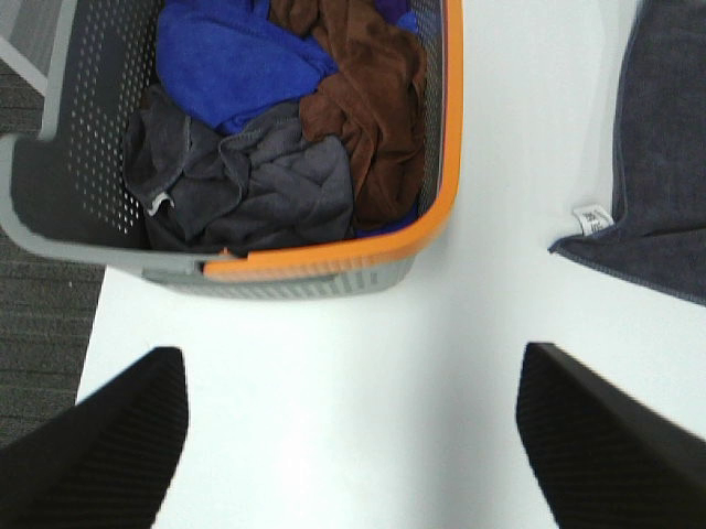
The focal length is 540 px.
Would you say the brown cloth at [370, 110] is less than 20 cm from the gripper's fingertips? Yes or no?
no
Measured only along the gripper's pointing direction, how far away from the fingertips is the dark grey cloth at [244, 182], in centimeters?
32.6 cm
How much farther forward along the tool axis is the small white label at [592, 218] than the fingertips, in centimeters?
34.2 cm
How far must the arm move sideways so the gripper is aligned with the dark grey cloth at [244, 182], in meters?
0.081 m left
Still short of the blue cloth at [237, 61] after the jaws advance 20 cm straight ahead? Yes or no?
yes
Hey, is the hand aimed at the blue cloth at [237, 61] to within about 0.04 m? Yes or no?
no
